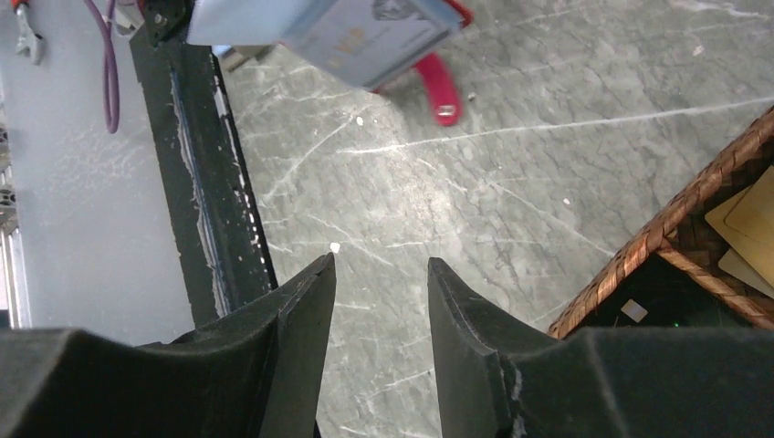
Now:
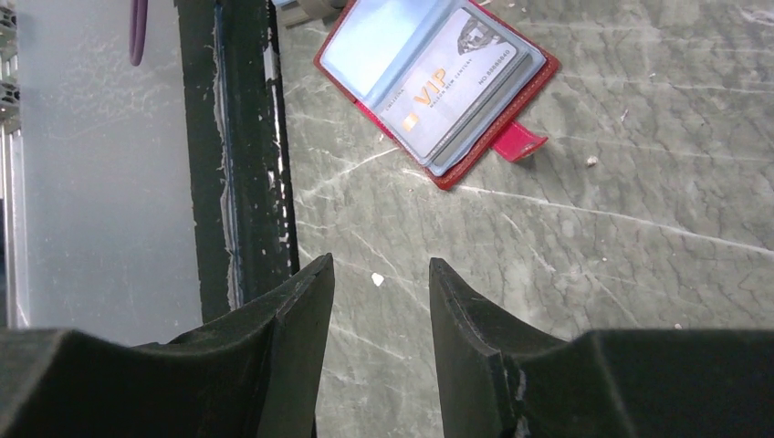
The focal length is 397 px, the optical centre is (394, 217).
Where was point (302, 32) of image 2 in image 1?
[242, 71]
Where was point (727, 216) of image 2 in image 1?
[574, 104]
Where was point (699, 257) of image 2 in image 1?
[565, 141]
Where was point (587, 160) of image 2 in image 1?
[468, 96]
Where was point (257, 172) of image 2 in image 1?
[224, 192]
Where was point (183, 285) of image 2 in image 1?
[177, 312]
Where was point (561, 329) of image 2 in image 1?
[484, 235]
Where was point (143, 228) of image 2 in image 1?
[135, 275]
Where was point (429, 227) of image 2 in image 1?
[366, 189]
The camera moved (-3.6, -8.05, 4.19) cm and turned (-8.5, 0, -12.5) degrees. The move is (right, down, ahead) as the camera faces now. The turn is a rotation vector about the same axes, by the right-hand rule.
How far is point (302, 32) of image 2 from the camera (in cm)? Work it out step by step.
Same point in image 1: (242, 71)
Lens distortion: small
With the camera's turn undone = (242, 71) rotated by (8.5, 0, 12.5) degrees = (275, -33)
Disparity in y = -33 − 32 = -65 px
Pixels from centre = -33 − 217 = -250 px
Depth = (focal length × move down − pixels from centre × move ahead) / disparity = (397 × (-8.05) − (-250) × 4.19) / (-65) = (-3195.85 − (-1047.5)) / (-65) = -2148.35 / (-65) = 33.1 cm
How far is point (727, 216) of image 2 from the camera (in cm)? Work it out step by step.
Same point in image 1: (574, 104)
Lens distortion: small
With the camera's turn undone = (574, 104) rotated by (8.5, 0, 12.5) degrees = (610, 82)
Disparity in y = 82 − 216 = -134 px
Pixels from centre = 82 − 217 = -135 px
Depth = (focal length × move down − pixels from centre × move ahead) / disparity = (397 × (-8.05) − (-135) × 4.19) / (-134) = (-3195.85 − (-565.65)) / (-134) = -2630.2 / (-134) = 19.6 cm
